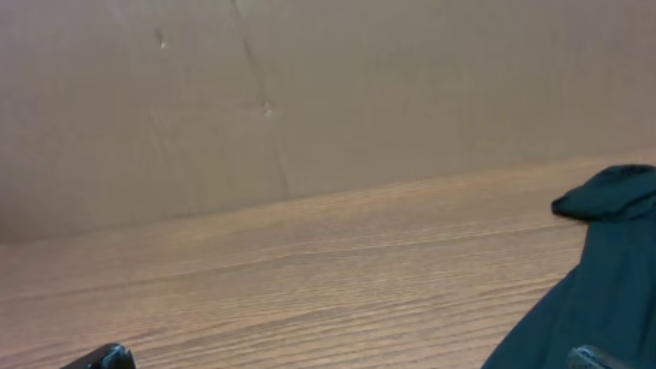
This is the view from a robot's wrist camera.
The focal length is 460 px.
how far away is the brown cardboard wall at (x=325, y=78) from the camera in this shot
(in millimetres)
Around 575 millimeters.
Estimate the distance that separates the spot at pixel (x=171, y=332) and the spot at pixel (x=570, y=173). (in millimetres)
Around 489 millimeters.
